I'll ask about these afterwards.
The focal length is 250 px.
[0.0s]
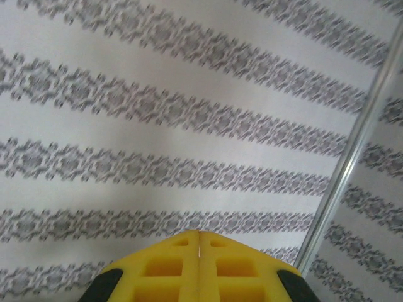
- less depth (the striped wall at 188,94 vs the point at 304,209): striped wall at 188,94
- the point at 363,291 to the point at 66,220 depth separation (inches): 8
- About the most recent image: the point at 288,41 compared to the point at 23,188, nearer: point at 23,188
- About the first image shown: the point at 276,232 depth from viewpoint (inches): 30
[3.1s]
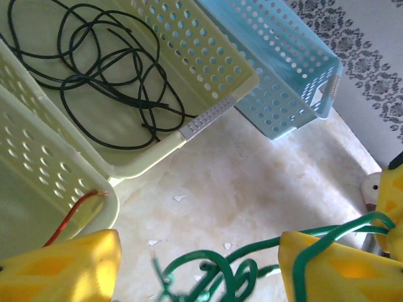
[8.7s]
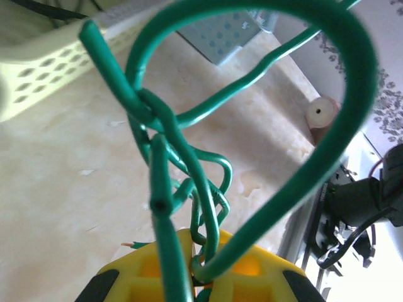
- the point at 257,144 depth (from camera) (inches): 13
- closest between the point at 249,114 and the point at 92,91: point at 92,91
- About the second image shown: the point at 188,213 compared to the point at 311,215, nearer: point at 188,213
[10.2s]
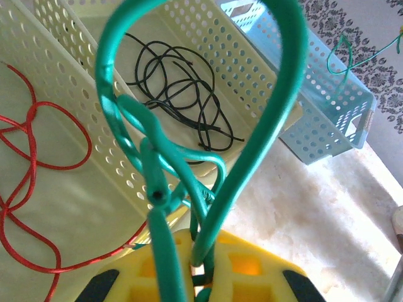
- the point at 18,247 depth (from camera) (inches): 7
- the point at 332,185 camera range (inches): 16
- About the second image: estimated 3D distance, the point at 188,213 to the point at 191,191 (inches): 1
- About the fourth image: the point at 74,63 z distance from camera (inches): 8
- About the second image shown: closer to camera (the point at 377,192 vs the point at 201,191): point at 201,191
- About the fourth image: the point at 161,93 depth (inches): 13
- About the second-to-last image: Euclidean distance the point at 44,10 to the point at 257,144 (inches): 11
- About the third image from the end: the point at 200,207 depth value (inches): 10
